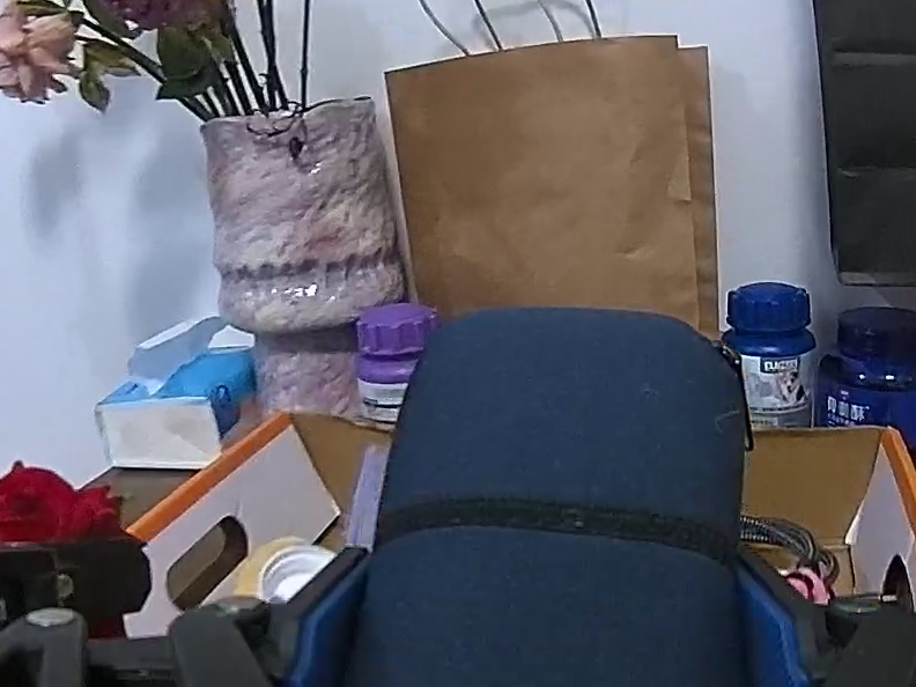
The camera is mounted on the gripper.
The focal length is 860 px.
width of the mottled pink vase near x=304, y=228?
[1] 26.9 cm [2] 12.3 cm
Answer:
[2] 12.3 cm
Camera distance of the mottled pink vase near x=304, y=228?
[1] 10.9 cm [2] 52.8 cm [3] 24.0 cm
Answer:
[2] 52.8 cm
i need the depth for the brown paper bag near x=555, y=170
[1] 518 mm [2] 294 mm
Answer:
[1] 518 mm
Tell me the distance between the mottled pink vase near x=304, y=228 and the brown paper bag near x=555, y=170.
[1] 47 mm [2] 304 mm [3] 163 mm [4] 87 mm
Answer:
[3] 163 mm
